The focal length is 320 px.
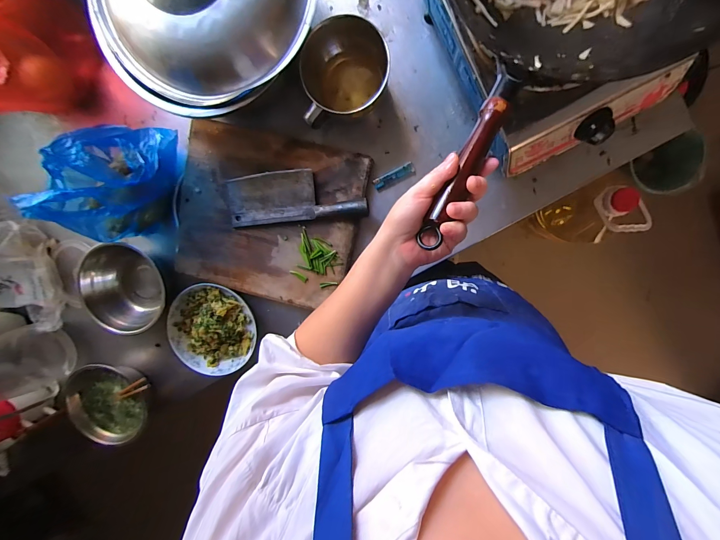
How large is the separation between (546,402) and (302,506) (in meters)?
0.18

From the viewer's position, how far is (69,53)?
0.61 meters

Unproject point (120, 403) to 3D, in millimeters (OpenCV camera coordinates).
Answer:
(-539, 301, 717)

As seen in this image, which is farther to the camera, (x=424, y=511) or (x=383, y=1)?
(x=383, y=1)

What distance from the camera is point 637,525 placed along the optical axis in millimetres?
154

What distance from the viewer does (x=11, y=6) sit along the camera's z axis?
1.689 ft

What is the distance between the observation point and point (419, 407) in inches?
8.85

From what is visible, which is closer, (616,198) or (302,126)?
(302,126)

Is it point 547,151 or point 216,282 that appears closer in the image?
point 547,151

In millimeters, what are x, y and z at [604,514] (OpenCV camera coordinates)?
(125, 126, 161)

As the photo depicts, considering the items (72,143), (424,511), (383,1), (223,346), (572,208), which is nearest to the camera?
(424,511)

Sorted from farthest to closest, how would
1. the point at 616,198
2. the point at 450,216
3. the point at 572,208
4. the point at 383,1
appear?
1. the point at 572,208
2. the point at 616,198
3. the point at 383,1
4. the point at 450,216

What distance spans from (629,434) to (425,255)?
216 millimetres

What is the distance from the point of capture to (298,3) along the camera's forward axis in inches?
18.47

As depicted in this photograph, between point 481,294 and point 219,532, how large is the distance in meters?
0.43

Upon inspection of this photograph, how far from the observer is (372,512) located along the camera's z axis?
19.1 cm

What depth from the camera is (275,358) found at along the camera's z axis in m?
0.39

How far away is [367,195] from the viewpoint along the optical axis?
1.986 ft

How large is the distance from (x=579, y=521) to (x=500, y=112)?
344mm

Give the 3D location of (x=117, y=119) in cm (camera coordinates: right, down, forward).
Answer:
(-49.0, -30.5, 64.5)

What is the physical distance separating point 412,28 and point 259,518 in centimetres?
70.4

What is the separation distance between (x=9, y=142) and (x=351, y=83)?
28.66 inches

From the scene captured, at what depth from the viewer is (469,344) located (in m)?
0.26
